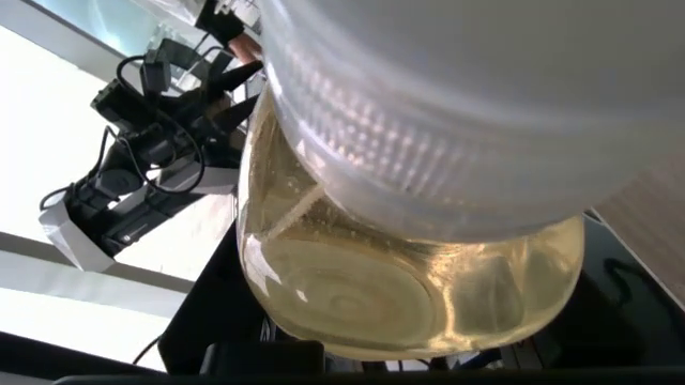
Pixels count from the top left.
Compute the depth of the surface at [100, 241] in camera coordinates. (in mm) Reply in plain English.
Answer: Somewhere near 622 millimeters.
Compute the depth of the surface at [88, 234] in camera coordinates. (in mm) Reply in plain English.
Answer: Somewhere near 613 millimeters.
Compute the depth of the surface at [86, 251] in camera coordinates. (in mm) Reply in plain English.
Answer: Somewhere near 619 millimeters.
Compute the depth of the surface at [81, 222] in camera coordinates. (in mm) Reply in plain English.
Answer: Somewhere near 609 millimeters.
